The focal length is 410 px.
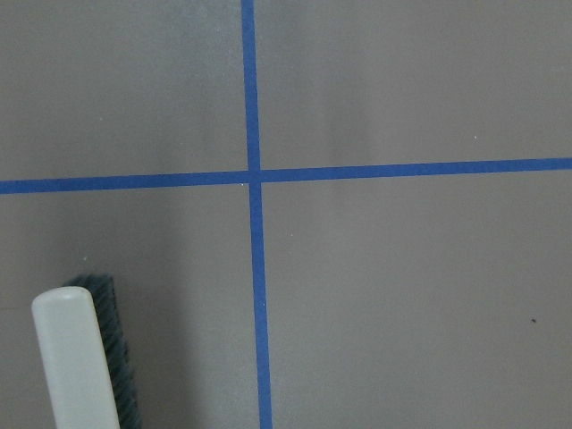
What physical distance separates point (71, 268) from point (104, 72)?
5.96 inches

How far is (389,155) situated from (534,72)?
143mm

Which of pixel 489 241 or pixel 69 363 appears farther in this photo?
pixel 489 241

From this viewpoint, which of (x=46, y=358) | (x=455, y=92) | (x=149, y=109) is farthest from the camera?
(x=455, y=92)

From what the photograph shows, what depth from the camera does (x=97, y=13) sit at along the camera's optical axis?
1.026 feet

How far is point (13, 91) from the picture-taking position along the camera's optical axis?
1.013 ft

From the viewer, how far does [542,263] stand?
34.8 centimetres

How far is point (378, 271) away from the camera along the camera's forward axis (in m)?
0.34

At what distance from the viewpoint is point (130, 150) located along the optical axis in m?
0.32

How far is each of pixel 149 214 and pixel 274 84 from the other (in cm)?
14.1

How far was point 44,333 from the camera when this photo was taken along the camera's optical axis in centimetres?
26.4

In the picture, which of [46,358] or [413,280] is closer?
[46,358]

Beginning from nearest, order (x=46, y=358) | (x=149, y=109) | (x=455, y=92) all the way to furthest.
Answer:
(x=46, y=358) → (x=149, y=109) → (x=455, y=92)

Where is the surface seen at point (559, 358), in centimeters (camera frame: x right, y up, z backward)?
(23.2, -12.4, -35.1)

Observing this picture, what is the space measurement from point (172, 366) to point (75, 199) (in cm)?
14.9

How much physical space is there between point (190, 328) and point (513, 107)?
1.046 feet

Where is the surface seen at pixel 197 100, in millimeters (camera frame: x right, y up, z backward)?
(-70, 87, -321)

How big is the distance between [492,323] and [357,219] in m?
0.14

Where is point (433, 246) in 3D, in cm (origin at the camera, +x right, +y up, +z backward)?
(12.0, -2.7, -34.0)

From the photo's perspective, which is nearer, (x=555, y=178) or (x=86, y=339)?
(x=86, y=339)

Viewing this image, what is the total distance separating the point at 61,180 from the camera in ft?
1.03

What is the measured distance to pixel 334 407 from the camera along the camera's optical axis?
0.34 m

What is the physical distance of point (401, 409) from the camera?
1.114ft
